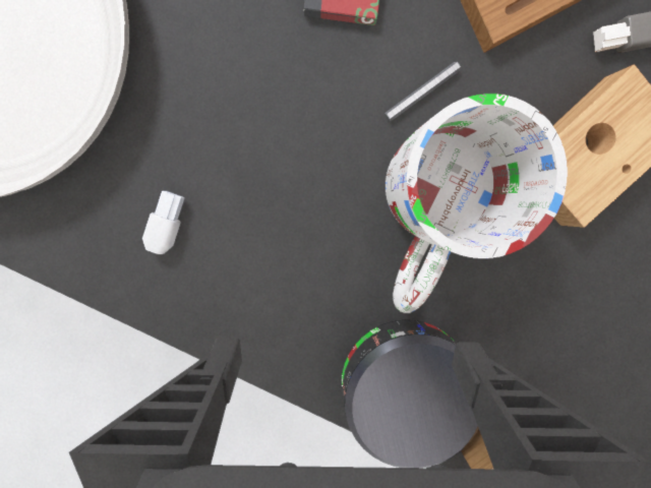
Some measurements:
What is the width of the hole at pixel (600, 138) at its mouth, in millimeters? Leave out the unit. 18
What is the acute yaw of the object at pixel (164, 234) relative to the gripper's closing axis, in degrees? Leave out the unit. 71
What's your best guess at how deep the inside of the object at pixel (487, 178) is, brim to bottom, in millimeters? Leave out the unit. 57
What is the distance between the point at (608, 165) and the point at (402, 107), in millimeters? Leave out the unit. 126
